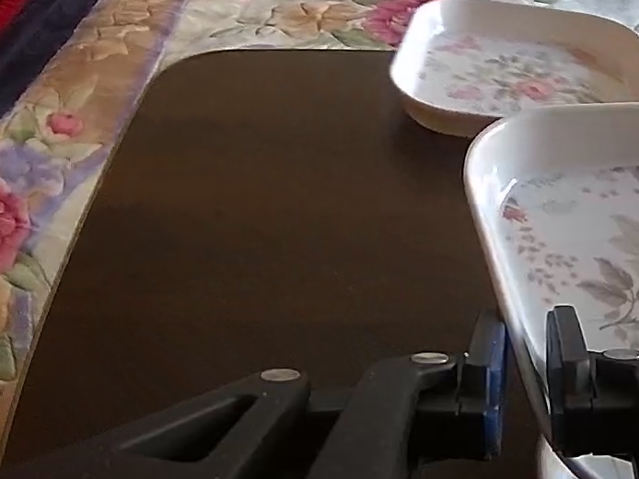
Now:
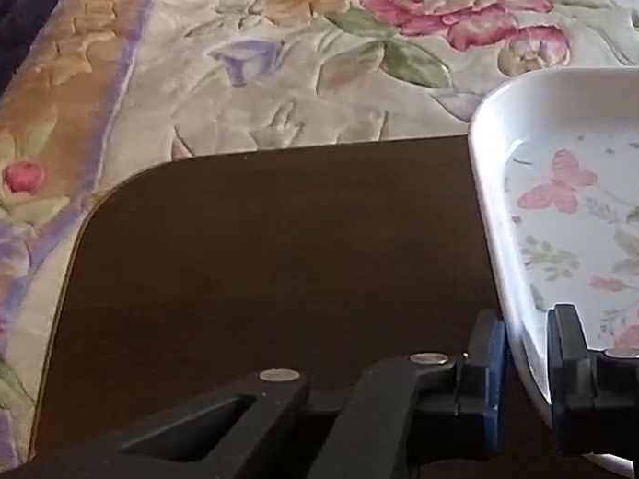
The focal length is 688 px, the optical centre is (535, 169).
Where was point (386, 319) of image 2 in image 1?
[349, 131]
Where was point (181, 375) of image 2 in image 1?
[211, 150]
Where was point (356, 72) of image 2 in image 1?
hidden
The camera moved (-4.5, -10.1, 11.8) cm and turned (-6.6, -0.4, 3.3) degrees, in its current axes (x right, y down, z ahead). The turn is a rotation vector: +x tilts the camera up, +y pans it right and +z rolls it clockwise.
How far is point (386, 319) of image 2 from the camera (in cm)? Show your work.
Match in image 1: (349, 131)
Lens distortion: small
Corrected for the turn = (349, 131) rotated by (6.6, 0.4, -3.3) degrees = (348, 62)
Disparity in y = 62 - 319 = -257 px
Pixels from centre = 62 - 169 = -107 px
Depth = (focal length * move down - pixels from centre * move ahead) / disparity = (688 * (-10.1) - (-107) * 11.8) / (-257) = (-6948.8 - (-1262.6)) / (-257) = -5686.2 / (-257) = 22.1 cm
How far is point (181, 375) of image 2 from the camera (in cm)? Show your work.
Match in image 1: (211, 150)
Lens distortion: too large to triangulate
Depth by eye ≈ 19.1 cm
